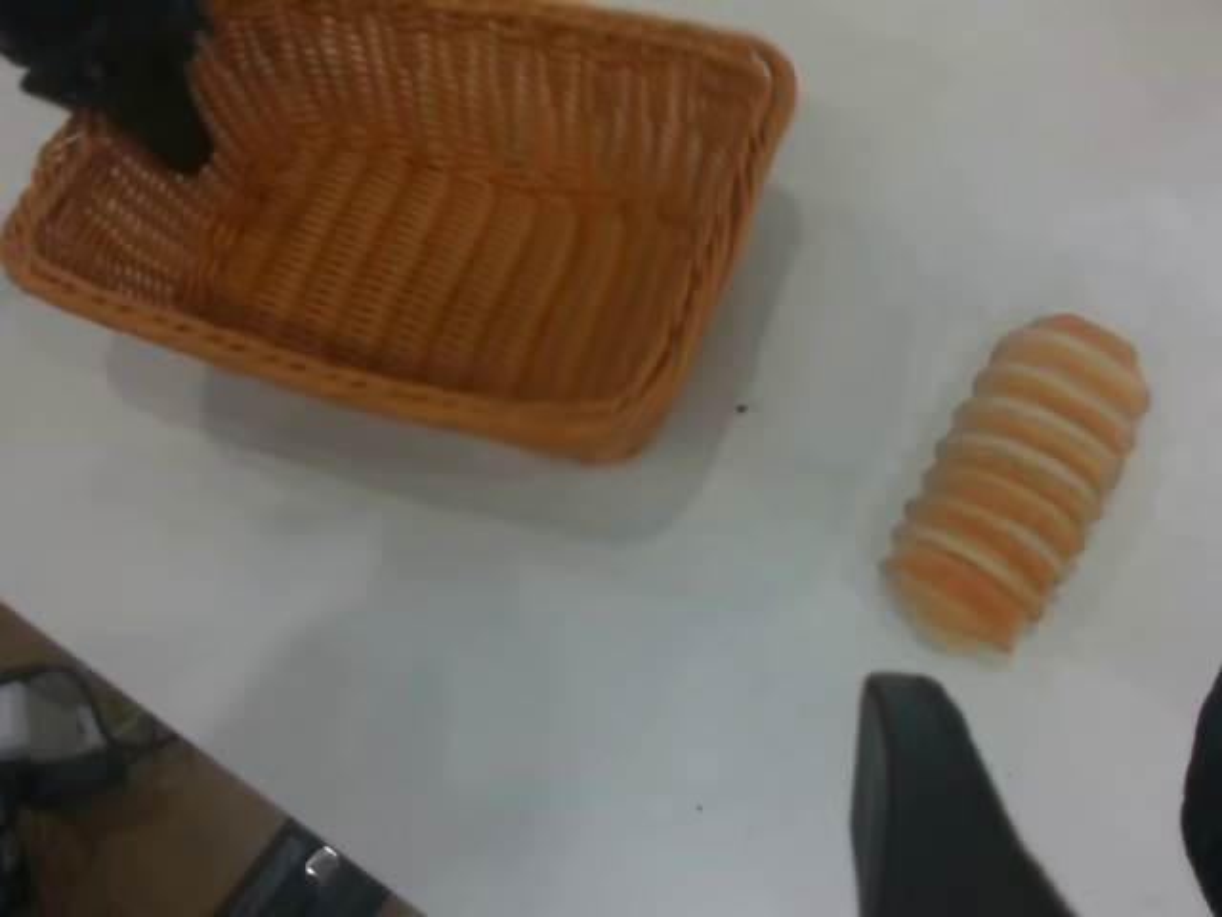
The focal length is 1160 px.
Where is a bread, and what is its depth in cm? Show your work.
Location: (1016, 480)
Edge pixels: (940, 443), (1095, 524)
Span in the image = √((1095 − 940)² + (524 − 443)²) = 175 px
Physical span ≈ 6.3 cm
Distance = focal length × physical span ÷ span in the image = 1160 × 6.3 ÷ 175 = 41.8 cm
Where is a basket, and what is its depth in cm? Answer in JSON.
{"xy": [440, 209], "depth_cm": 57.2}
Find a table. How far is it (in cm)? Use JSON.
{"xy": [575, 631], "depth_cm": 47.0}
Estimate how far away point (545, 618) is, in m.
0.47
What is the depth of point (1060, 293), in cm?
51.5
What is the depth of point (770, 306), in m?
0.53
